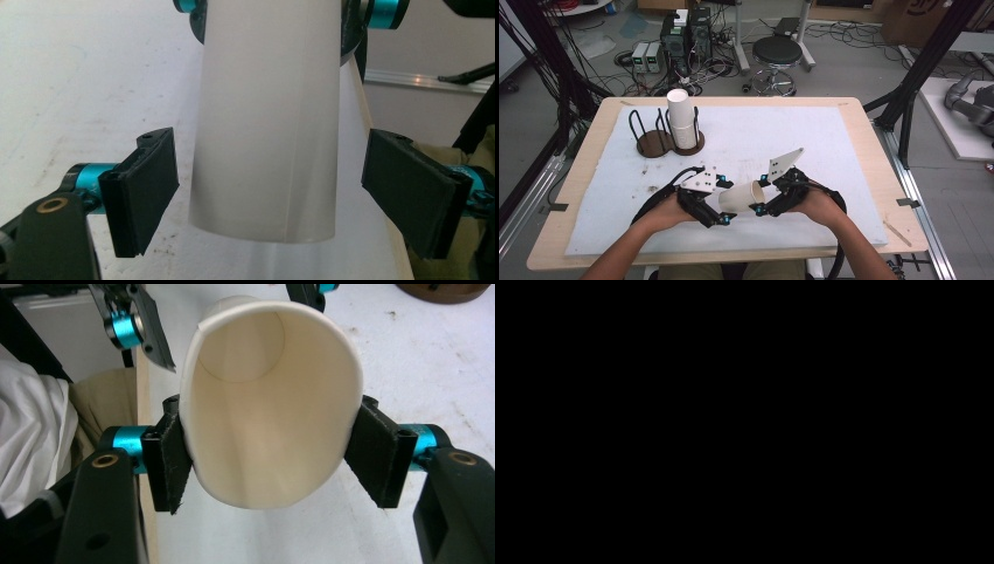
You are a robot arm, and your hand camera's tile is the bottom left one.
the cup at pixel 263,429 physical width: 64 mm.
